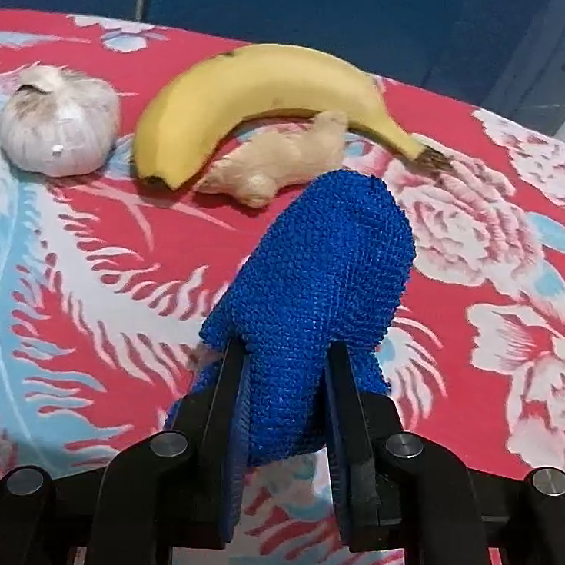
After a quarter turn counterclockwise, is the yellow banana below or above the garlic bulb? above
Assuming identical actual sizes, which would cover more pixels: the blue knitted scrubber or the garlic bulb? the blue knitted scrubber
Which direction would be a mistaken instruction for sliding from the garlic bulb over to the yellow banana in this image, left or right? left
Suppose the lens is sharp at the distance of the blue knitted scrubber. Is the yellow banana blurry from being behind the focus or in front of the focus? behind the focus
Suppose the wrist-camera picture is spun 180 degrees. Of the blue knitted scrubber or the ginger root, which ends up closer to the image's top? the blue knitted scrubber
